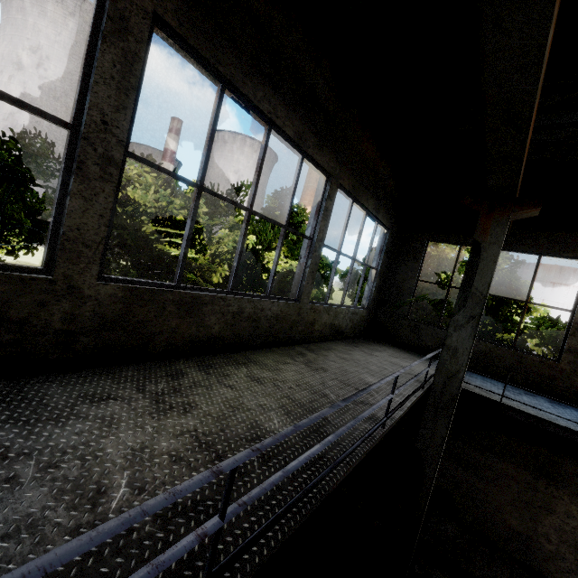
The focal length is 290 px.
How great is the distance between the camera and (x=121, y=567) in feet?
4.29

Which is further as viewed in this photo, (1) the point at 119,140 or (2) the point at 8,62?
(2) the point at 8,62

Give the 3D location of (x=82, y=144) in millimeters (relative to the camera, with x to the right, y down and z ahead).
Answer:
(-1803, -1259, 2525)

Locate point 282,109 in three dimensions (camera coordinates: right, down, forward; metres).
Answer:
(-0.10, -2.66, 4.29)

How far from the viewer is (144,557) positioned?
4.50 feet

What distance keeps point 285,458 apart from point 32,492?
1.60 m

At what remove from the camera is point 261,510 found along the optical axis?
5.89ft

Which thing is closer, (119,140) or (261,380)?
(119,140)

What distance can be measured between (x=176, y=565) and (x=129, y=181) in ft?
33.9

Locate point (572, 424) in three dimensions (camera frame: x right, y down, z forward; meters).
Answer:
(5.33, 2.54, 5.45)

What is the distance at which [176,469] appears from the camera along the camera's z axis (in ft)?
6.42

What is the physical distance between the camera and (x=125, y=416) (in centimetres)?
238

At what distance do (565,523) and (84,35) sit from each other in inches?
3227

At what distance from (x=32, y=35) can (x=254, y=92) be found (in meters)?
76.0

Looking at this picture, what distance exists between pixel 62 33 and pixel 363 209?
74.5 meters

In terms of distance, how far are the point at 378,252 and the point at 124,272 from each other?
923cm

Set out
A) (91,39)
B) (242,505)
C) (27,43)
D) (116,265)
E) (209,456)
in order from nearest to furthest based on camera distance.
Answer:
(242,505) < (209,456) < (91,39) < (116,265) < (27,43)

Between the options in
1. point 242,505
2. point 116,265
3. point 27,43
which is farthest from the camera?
point 27,43

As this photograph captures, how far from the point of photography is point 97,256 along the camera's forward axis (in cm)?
282

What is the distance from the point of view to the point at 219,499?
70.8 inches

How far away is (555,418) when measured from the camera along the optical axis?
18.2 ft

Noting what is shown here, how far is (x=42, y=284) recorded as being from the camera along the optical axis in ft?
8.30
